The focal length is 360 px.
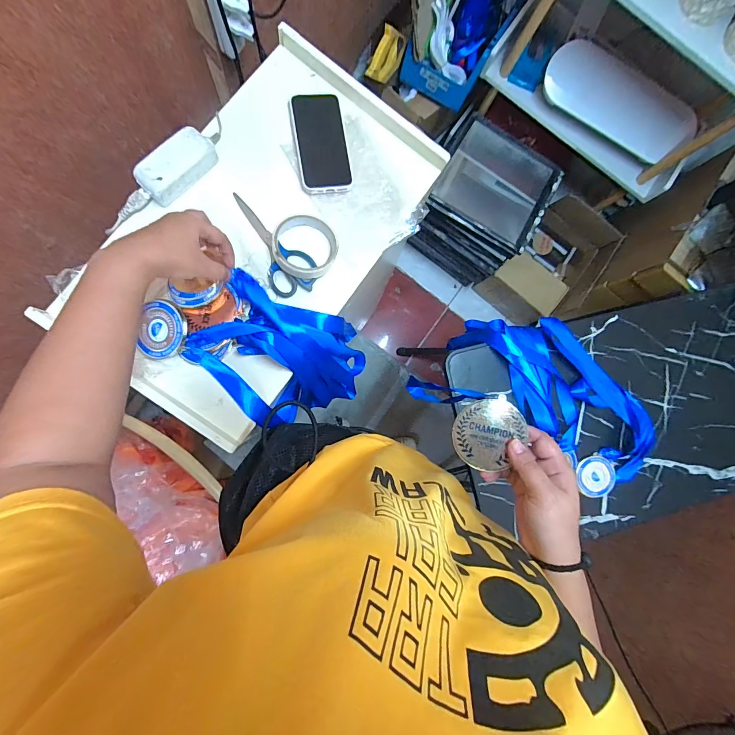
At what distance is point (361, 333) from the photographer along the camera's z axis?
1332 mm

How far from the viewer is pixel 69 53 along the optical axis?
1.555ft

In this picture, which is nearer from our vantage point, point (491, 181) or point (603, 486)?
point (603, 486)

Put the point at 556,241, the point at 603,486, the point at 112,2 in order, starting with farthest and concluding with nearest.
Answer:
the point at 556,241 → the point at 603,486 → the point at 112,2

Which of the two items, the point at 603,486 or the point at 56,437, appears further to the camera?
the point at 603,486

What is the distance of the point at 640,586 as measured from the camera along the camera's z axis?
0.902 m

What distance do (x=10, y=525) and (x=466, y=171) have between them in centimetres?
167.8

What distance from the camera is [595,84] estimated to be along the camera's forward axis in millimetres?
1140

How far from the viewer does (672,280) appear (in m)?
0.911

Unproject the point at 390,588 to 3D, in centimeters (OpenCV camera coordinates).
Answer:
(1.2, 12.1, 19.9)

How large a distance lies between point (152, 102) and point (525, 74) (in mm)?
1008

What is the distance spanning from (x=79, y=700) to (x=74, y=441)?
0.712ft

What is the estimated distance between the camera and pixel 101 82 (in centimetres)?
52.7

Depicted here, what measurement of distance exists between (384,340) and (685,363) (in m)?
0.873

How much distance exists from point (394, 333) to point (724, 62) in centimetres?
105.0

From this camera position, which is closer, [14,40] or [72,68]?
[14,40]

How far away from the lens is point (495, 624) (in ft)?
0.758

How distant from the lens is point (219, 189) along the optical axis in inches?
20.05

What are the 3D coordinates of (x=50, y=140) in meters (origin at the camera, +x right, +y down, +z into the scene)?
(-0.448, -0.320, 0.514)

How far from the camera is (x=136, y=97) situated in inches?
23.20

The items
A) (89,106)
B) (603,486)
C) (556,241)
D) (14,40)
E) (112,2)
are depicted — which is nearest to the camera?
(14,40)

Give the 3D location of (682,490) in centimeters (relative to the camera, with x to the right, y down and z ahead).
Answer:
(60.3, 23.5, 69.6)

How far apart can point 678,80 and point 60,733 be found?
1.642 meters
